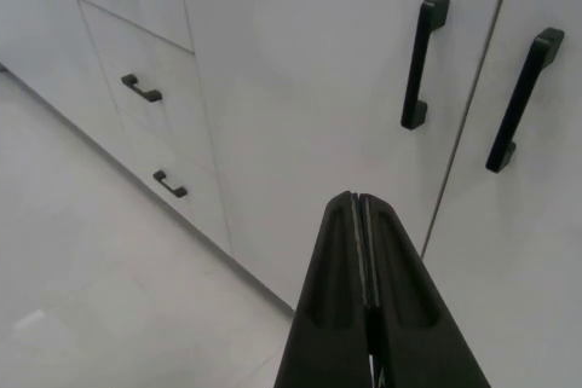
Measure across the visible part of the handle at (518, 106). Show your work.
Physical span ≈ 10.3 cm
Edges: (491, 171), (552, 28)
Span in pixels = √((552 − 491)² + (171 − 28)²) = 155 px
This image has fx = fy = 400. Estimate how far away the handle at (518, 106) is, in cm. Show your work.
Depth = focal length × physical span / span in pixels = 400 × 10.3 / 155 = 26.6 cm
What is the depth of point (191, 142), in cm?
71.1
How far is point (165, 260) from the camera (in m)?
0.99
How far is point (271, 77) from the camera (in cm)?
46.8
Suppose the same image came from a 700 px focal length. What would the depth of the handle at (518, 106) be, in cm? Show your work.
Depth = focal length × physical span / span in pixels = 700 × 10.3 / 155 = 46.5 cm
